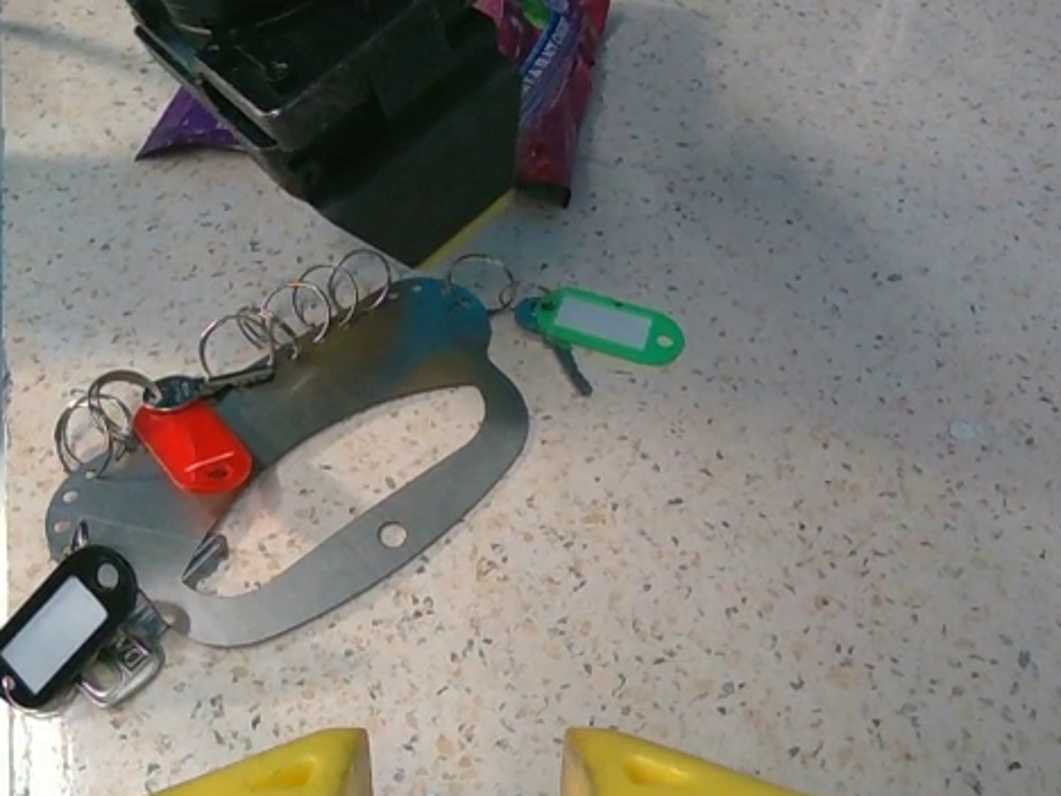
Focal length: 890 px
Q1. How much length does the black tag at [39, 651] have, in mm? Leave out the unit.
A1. 45

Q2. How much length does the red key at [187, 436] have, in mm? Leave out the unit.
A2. 35

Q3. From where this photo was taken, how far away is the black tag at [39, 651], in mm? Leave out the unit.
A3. 220

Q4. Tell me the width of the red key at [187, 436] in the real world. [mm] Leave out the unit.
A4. 21

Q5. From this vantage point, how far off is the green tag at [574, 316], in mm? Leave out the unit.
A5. 290

